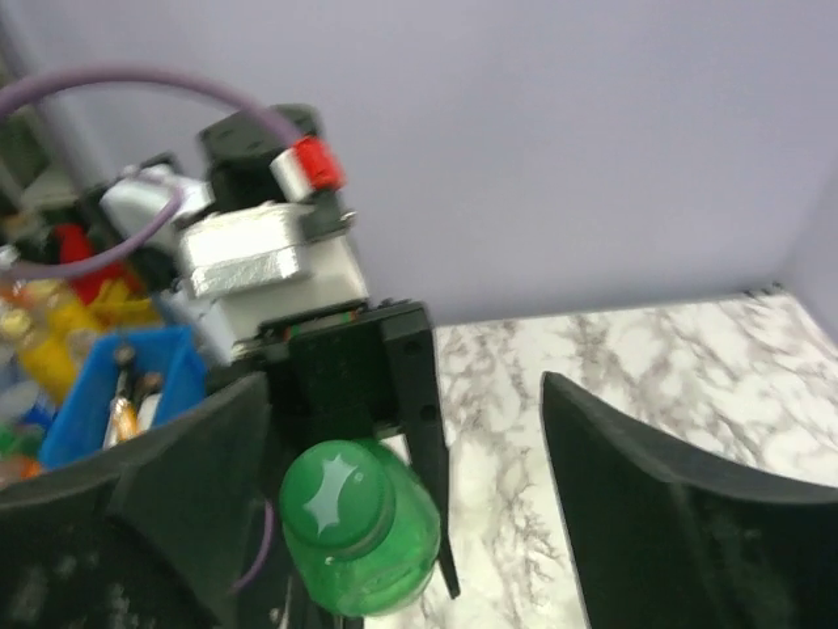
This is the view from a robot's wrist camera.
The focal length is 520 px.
> how far is the hand from the green bottle at [359, 516] at the finger tips
(in mm)
38
> Figure out whether the green cap at [335, 494] lies left or right of the hand.
left
